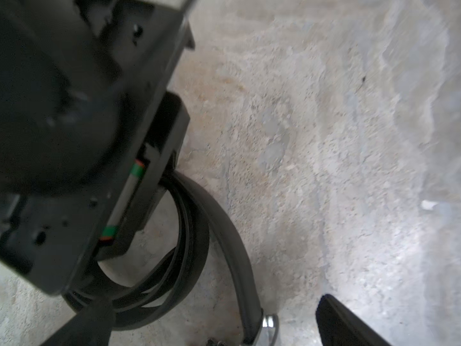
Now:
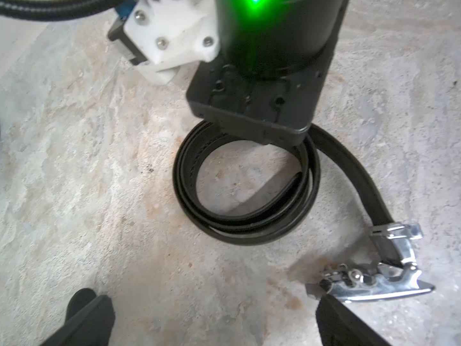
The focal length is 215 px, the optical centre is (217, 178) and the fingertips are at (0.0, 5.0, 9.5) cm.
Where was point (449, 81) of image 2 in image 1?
[357, 78]
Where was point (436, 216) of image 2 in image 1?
[351, 249]
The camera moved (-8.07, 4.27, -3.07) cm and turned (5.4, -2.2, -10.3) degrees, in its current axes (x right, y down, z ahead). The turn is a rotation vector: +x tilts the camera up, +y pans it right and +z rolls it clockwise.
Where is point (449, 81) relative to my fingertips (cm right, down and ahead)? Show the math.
In image 1: (357, 78)
Lens distortion: small
Corrected for the turn = (357, 78) rotated by (-5.4, 2.2, 10.3) degrees = (378, 126)
Disparity in x = 378 - 449 = -71 px
Pixels from centre = 378 - 217 = 161 px
Depth = (focal length * move right - pixels from centre * move ahead) / disparity = (215 * (-8.07) - 161 * (-3.07)) / (-71) = (-1735.05 - (-494.27)) / (-71) = -1240.78 / (-71) = 17.5 cm
Right of the camera: about 19.0 cm
Down from the camera: about -7.5 cm
From the fingertips = (right, down, depth) - fingertips = (19.0, -7.5, 17.5) - (0.0, 5.0, 9.5) = (19.0, -12.5, 8.0) cm
Between the fingers? no
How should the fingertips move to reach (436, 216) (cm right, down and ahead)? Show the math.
In image 1: (351, 249)
Lens distortion: small
Corrected for the turn = (351, 249) rotated by (-5.4, 2.2, 10.3) degrees = (351, 300)
Disparity in x = 351 - 436 = -85 px
Pixels from centre = 351 - 217 = 134 px
Depth = (focal length * move right - pixels from centre * move ahead) / disparity = (215 * (-8.07) - 134 * (-3.07)) / (-85) = (-1735.05 - (-411.38)) / (-85) = -1323.67 / (-85) = 15.6 cm
Right of the camera: about 16.0 cm
Down from the camera: about 2.5 cm
From the fingertips = (right, down, depth) - fingertips = (16.0, 2.5, 15.6) - (0.0, 5.0, 9.5) = (16.0, -2.5, 6.1) cm
Between the fingers? no
